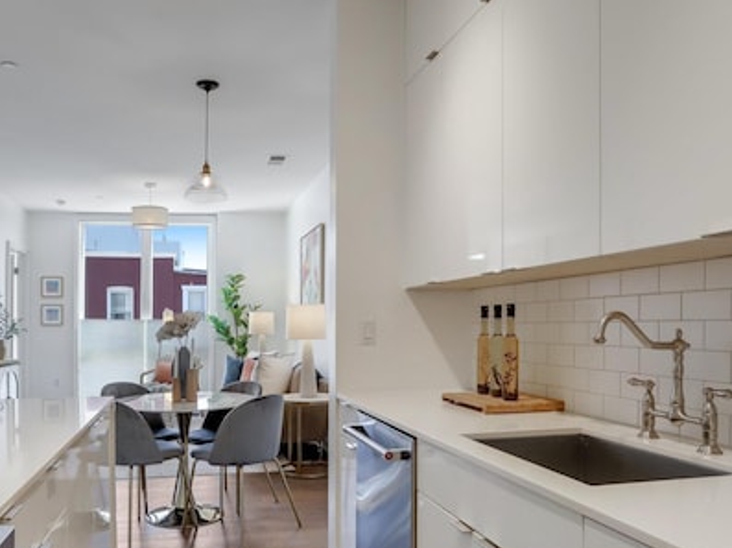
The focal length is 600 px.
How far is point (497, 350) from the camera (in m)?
2.322
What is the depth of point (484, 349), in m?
2.350
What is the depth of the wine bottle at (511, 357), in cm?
215.2
